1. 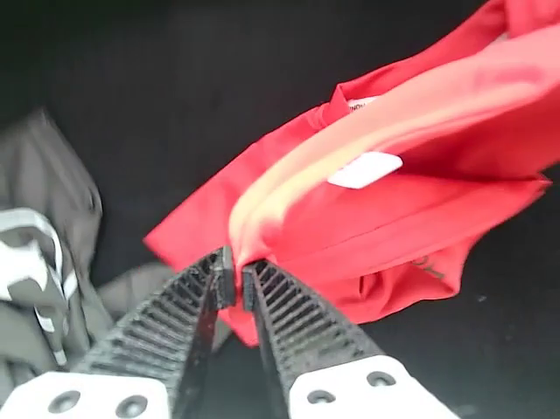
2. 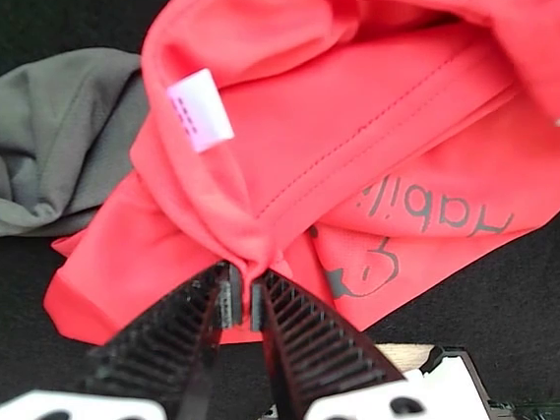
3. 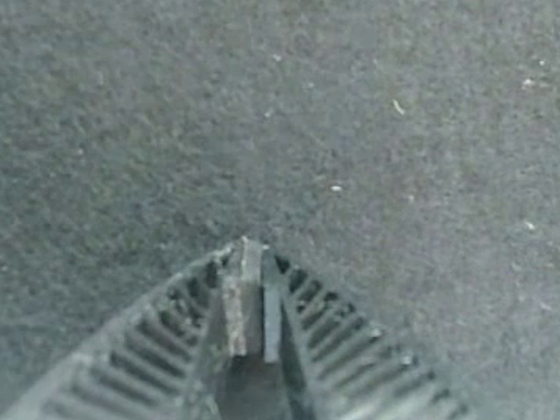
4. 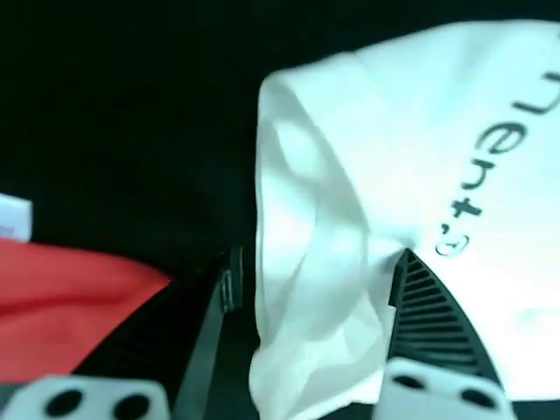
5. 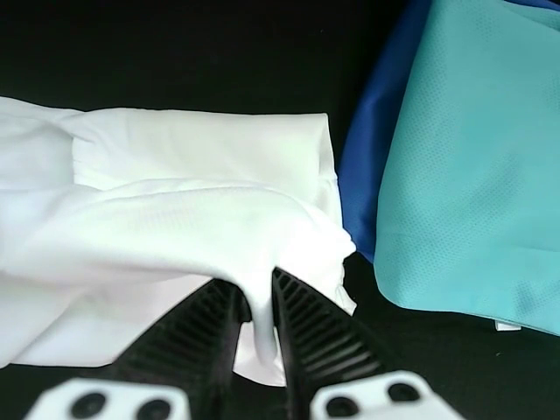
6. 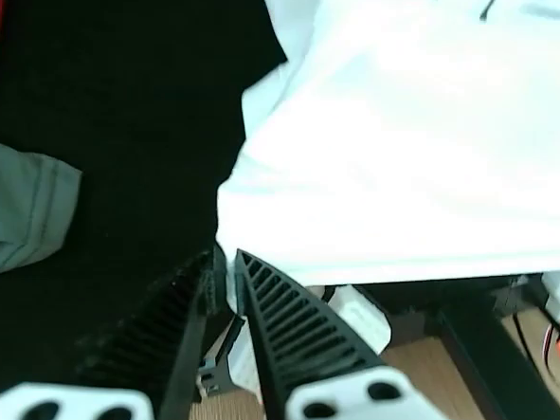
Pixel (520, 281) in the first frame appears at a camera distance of twenty-eight centimetres.
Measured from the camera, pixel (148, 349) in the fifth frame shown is nine centimetres away.
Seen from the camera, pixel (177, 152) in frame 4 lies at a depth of thirteen centimetres.
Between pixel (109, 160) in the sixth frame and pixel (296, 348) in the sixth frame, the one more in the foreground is pixel (296, 348) in the sixth frame.
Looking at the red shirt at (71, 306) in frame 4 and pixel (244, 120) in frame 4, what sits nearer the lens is pixel (244, 120) in frame 4.
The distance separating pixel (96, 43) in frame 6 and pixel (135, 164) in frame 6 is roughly six centimetres.
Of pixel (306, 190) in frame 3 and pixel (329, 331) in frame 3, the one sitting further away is pixel (306, 190) in frame 3.
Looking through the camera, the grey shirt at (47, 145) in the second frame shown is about eighteen centimetres away.
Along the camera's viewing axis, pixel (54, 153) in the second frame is eighteen centimetres out.
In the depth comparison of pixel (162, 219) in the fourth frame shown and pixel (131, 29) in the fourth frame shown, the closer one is pixel (131, 29) in the fourth frame shown.
